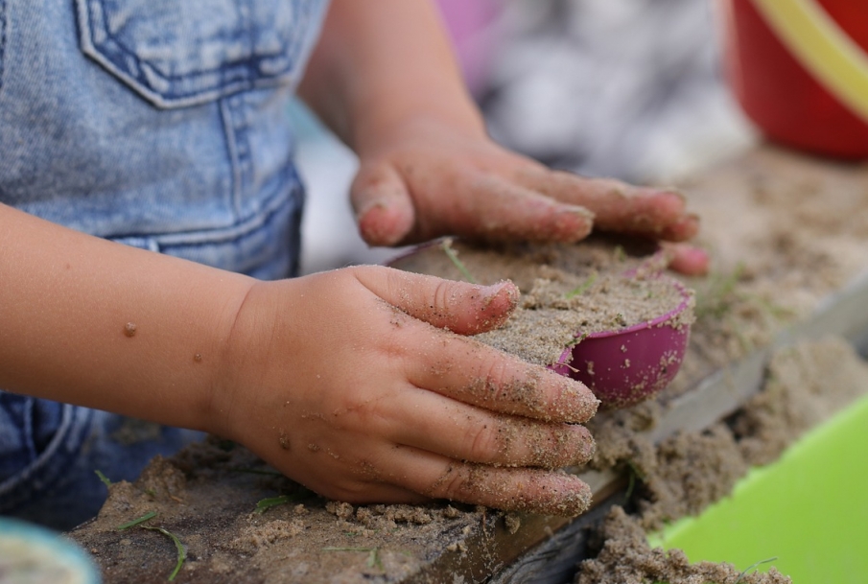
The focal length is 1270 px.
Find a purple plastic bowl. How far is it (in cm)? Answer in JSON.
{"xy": [630, 358], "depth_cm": 38.6}
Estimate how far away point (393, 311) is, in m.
0.363
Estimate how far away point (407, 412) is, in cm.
35.2
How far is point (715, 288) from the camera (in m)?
0.494
